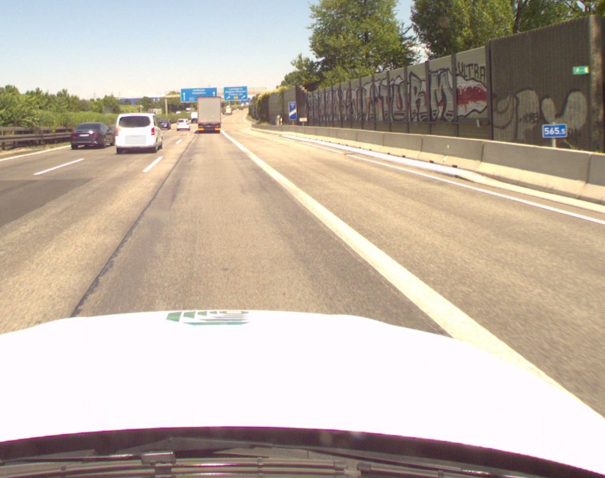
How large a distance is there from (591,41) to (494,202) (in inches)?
178

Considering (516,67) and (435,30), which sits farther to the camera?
(435,30)

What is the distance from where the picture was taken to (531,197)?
10.5 m

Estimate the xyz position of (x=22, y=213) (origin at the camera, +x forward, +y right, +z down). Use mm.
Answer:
(8143, -4811, -345)

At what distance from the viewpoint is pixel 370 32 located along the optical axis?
1725 inches

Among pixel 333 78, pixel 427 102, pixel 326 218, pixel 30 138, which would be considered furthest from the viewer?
pixel 333 78

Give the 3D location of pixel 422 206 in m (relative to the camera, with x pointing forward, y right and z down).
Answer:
(9.29, 1.95, -0.59)

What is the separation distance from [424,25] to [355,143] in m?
20.6

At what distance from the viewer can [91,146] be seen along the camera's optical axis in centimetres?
2495

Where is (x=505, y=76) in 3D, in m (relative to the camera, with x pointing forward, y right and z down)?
(14.21, 5.30, -4.32)

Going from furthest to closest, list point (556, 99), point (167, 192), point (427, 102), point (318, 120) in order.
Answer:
1. point (318, 120)
2. point (427, 102)
3. point (556, 99)
4. point (167, 192)

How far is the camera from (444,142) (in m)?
15.4

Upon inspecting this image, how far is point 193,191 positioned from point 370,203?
365 centimetres

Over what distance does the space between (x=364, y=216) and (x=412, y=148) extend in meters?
9.96

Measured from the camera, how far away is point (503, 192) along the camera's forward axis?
36.2ft

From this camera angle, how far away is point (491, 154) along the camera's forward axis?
13154 millimetres

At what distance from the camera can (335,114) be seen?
105ft

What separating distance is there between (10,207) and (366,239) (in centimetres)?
643

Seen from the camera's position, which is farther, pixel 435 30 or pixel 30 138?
pixel 435 30

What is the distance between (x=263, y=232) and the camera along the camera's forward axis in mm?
6959

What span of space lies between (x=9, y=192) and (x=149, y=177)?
3619 mm

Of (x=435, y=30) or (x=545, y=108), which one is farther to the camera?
(x=435, y=30)

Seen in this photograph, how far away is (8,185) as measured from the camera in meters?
11.6
